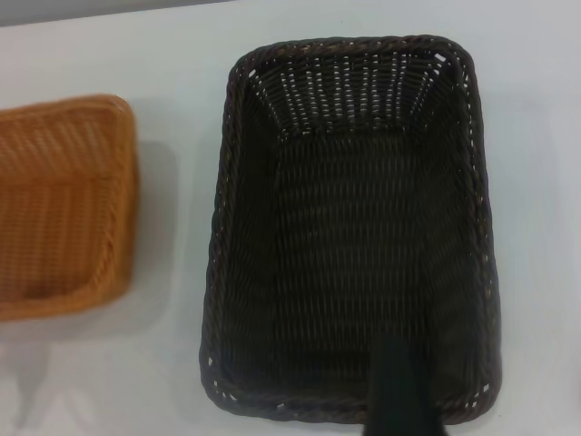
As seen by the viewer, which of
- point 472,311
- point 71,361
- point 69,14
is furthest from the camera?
point 69,14

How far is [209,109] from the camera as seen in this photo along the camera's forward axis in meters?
0.595

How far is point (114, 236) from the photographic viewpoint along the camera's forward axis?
18.96 inches

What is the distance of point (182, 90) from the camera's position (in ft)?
2.007

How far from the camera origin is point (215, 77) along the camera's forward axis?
0.612 meters

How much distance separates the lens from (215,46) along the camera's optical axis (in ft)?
2.066

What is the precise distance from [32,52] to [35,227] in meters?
0.251

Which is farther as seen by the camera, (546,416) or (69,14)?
(69,14)

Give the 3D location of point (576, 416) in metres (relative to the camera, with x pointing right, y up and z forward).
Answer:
(0.220, -0.147, 0.421)

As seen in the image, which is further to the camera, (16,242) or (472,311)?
(16,242)

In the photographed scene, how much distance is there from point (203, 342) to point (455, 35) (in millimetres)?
413

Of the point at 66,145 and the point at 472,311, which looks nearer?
the point at 472,311

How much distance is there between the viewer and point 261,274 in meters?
0.465

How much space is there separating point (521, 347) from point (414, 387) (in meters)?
0.394

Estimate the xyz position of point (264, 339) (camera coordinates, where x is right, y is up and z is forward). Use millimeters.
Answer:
(-17, -95, 450)

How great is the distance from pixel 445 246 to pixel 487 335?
0.302 ft

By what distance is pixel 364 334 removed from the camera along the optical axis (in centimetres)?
44.9

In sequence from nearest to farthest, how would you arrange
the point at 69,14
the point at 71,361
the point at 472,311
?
1. the point at 472,311
2. the point at 71,361
3. the point at 69,14

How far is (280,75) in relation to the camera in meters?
0.489

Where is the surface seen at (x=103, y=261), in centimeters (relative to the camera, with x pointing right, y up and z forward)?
(-15.5, -3.2, 47.2)

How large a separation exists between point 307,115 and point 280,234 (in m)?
0.119

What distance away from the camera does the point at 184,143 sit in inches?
22.91

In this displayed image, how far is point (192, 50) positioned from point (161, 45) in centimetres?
4.1
